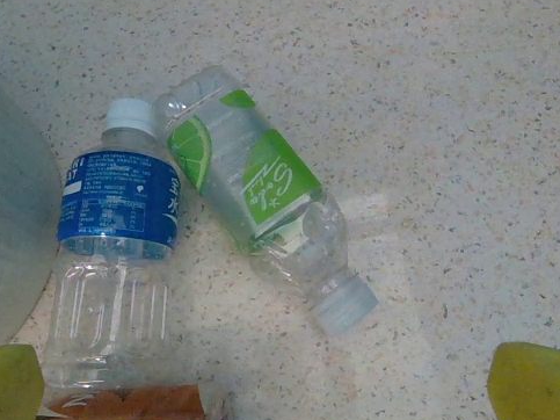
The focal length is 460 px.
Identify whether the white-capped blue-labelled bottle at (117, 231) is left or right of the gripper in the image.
Left
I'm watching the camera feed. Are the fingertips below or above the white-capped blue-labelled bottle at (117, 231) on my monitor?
Below
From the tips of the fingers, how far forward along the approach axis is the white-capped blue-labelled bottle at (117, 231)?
12.7 cm
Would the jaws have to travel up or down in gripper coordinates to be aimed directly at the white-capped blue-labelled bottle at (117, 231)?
Down
